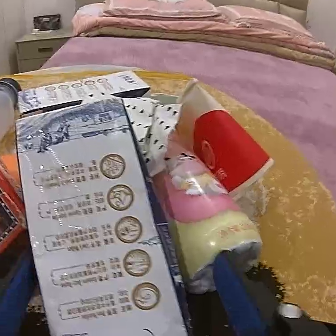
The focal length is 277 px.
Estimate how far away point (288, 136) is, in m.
0.639
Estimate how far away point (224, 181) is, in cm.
16.1
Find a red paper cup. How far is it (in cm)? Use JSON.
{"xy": [231, 150], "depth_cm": 15.8}
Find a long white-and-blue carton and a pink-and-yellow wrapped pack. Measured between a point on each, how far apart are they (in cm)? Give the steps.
Long white-and-blue carton: at (106, 235), depth ≈ 11.0 cm
Pink-and-yellow wrapped pack: at (209, 222), depth ≈ 12.8 cm
Gap across the image ≈ 4.8 cm
Depth gap = 12.8 − 11.0 = 1.8 cm
Distance = √(gap across the image² + depth gap²) = √(4.8² + 1.8²) = 5.1 cm
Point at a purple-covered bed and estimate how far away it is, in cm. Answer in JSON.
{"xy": [239, 74], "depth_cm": 97.9}
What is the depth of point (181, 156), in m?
0.157
